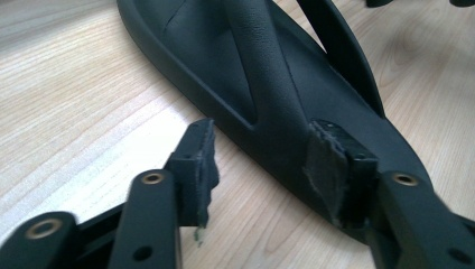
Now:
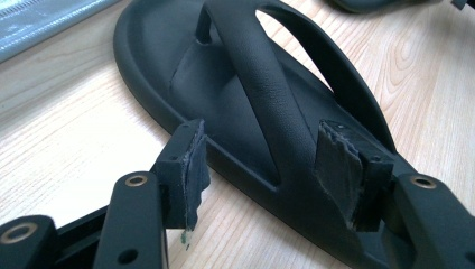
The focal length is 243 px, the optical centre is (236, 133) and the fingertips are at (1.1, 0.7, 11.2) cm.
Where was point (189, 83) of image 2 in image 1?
[184, 29]
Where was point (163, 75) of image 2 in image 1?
[159, 19]
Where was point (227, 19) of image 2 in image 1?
out of view
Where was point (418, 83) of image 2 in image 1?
[425, 66]
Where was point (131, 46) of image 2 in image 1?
out of view
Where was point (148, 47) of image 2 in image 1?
out of view
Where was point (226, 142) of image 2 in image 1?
[212, 82]
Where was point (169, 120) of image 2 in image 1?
[161, 59]
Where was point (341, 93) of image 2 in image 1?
[333, 54]
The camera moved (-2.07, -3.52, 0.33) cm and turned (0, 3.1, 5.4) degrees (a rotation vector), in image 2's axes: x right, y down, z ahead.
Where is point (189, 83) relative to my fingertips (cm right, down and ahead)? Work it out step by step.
In image 1: (184, 29)
Lens distortion: small
Corrected for the turn = (184, 29) rotated by (0, -3.1, -5.4) degrees = (160, 34)
Disparity in y = 34 − 83 = -49 px
Pixels from centre = 34 − 133 = -99 px
Depth = (focal length × move down − pixels from centre × move ahead) ÷ disparity = (243 × (-3.52) − (-99) × 0.33) ÷ (-49) = (-855.36 − (-32.67)) ÷ (-49) = -822.69 ÷ (-49) = 16.8 cm
Right of the camera = (x − centre x) × depth ÷ focal length = (189 − 236) × 16.8 ÷ 243 = -3.2 cm
Down from the camera = (y − centre y) × depth ÷ focal length = (83 − 133) × 16.8 ÷ 243 = -3.5 cm
From the fingertips = (right, down, depth) − fingertips = (-3.2, -3.5, 16.8) − (1.1, 0.7, 11.2) = (-4.3, -4.2, 5.6) cm
Between the fingers? no
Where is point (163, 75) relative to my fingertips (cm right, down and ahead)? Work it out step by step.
In image 1: (159, 19)
Lens distortion: small
Corrected for the turn = (159, 19) rotated by (0, -3.1, -5.4) degrees = (134, 25)
Disparity in y = 25 − 75 = -50 px
Pixels from centre = 25 − 133 = -108 px
Depth = (focal length × move down − pixels from centre × move ahead) ÷ disparity = (243 × (-3.52) − (-108) × 0.33) ÷ (-50) = (-855.36 − (-35.64)) ÷ (-50) = -819.72 ÷ (-50) = 16.4 cm
Right of the camera = (x − centre x) × depth ÷ focal length = (163 − 236) × 16.4 ÷ 243 = -4.9 cm
Down from the camera = (y − centre y) × depth ÷ focal length = (75 − 133) × 16.4 ÷ 243 = -3.9 cm
From the fingertips = (right, down, depth) − fingertips = (-4.9, -3.9, 16.4) − (1.1, 0.7, 11.2) = (-6.0, -4.6, 5.2) cm
Between the fingers? no
